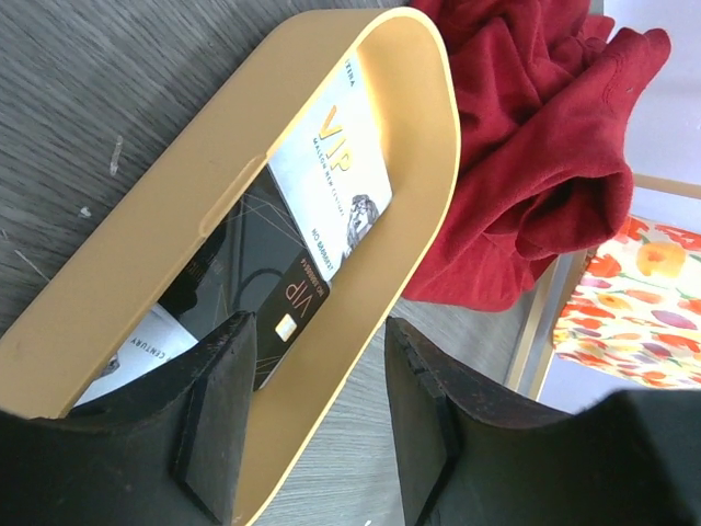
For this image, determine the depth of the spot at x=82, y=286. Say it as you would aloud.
Five inches
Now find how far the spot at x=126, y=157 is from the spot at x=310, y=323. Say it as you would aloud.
Four inches
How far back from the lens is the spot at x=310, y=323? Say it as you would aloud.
Eight inches
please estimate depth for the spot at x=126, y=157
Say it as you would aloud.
Five inches
